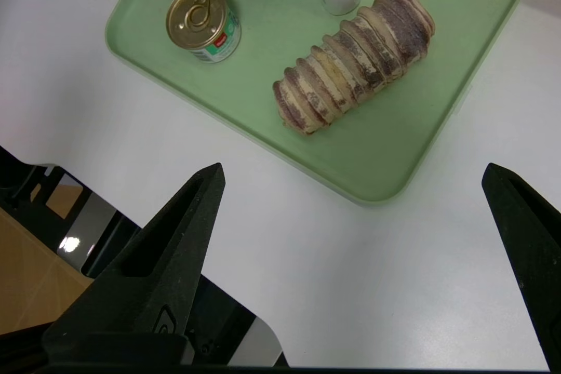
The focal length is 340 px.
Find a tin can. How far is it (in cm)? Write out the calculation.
Location: (203, 29)
Edge pixels: (167, 31), (240, 31)
Apparent size = 240 − 167 = 73 px
Physical size ≈ 7.0 cm
Distance from the camera = focal length × physical size / apparent size = 340 × 7.0 / 73 = 32.6 cm
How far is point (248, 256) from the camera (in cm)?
32.8
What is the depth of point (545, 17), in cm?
29.1
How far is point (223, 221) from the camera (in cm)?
33.7
